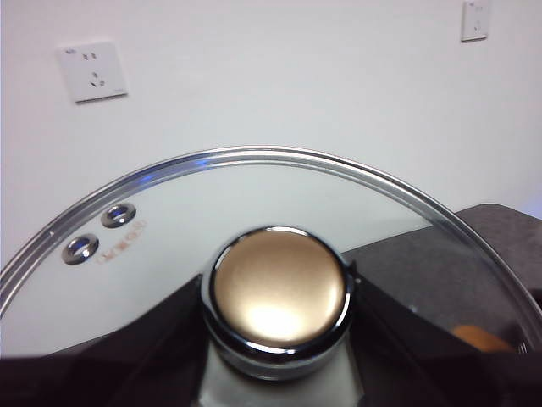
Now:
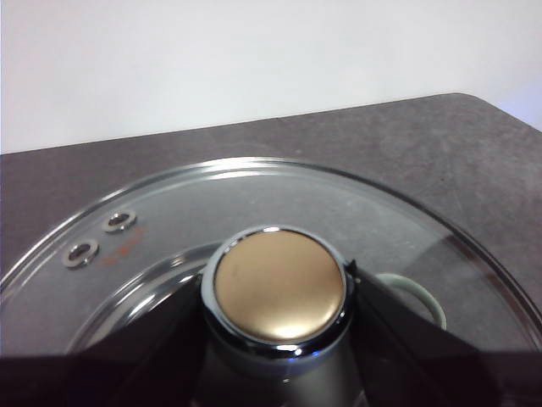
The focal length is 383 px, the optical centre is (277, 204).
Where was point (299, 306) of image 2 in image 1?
moved
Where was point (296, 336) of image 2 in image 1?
moved
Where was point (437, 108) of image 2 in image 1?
[466, 221]
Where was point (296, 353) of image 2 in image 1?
moved
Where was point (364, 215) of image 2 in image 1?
hidden
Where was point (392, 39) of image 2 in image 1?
[412, 179]
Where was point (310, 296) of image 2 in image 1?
moved
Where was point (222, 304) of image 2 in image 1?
moved
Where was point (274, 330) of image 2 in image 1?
moved
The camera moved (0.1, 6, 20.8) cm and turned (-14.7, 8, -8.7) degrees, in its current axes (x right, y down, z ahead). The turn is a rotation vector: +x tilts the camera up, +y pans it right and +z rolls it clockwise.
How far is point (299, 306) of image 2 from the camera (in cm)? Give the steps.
In image 1: it moved, so can't triangulate
Depth ≈ 9.4 cm
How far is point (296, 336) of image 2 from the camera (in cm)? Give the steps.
In image 1: it moved, so can't triangulate
Depth ≈ 8.8 cm
